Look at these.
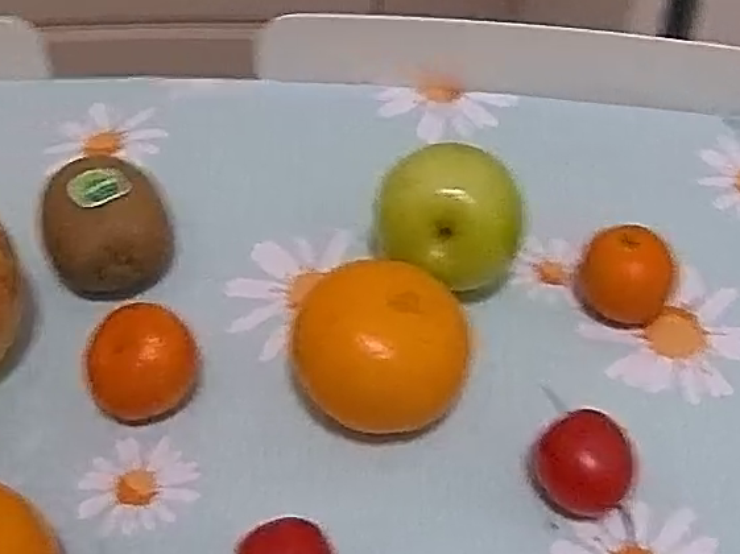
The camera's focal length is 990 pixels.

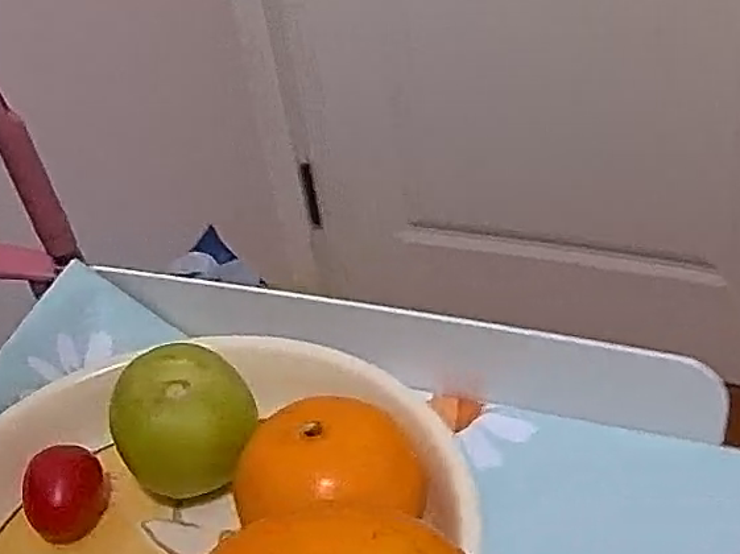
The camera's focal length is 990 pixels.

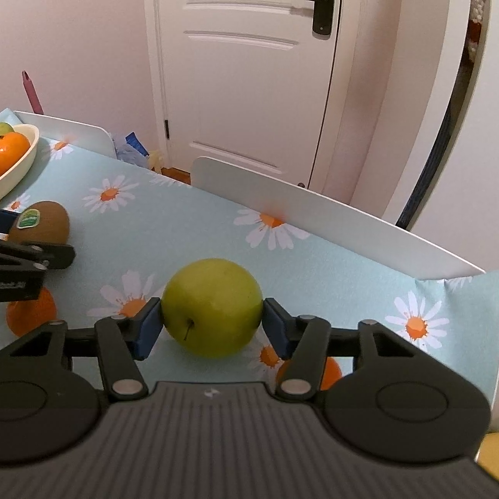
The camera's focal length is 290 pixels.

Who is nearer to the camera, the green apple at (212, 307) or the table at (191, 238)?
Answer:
The nearer one is the green apple.
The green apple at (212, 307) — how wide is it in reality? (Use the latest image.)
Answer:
About 0.048 metres.
